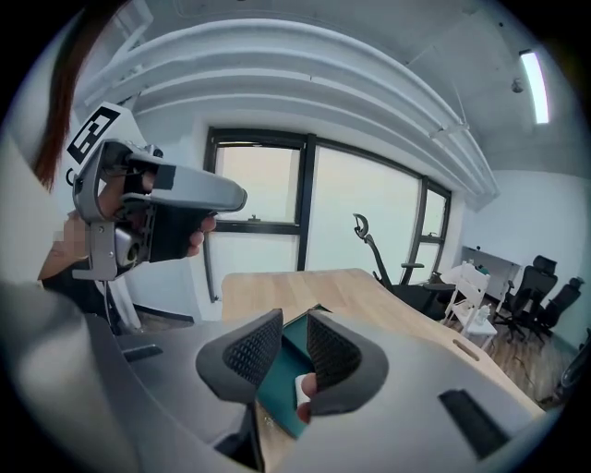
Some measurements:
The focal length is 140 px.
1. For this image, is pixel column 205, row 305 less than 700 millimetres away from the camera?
Nope.
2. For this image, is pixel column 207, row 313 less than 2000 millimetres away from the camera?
Yep.
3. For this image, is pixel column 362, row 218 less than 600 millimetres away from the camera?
Nope.
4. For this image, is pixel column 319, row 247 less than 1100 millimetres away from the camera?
Nope.
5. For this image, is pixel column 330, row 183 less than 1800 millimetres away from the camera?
Yep.
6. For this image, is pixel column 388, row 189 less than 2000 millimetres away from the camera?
Yep.
